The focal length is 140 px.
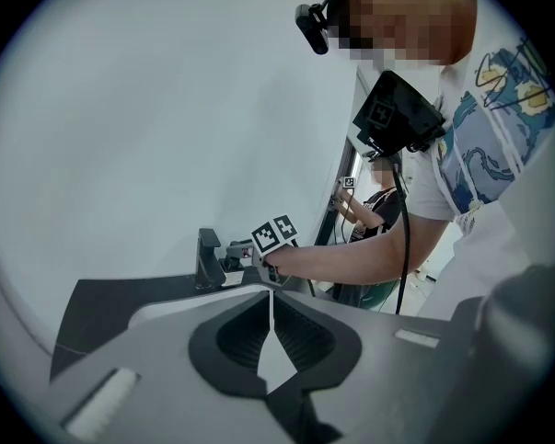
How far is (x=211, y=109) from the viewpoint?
29.0 cm

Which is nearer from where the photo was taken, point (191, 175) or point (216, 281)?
point (216, 281)

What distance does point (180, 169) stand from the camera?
0.299m

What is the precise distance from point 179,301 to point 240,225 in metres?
0.306

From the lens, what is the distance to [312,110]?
500 mm

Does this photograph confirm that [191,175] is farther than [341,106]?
No

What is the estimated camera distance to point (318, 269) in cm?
28.2

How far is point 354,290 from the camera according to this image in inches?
29.79

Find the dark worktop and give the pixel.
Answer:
(115, 304)

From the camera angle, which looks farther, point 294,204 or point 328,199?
point 328,199

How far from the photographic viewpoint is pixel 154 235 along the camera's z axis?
11.70 inches

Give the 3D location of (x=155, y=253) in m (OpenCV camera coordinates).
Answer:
(-0.346, 0.087, 0.309)

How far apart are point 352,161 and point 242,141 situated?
1.334 metres

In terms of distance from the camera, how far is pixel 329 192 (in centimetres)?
78.7

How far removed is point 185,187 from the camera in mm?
321

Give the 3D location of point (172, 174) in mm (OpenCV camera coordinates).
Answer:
(-262, -122, 289)

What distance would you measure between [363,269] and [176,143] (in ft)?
1.682

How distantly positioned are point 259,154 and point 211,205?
8.84 inches
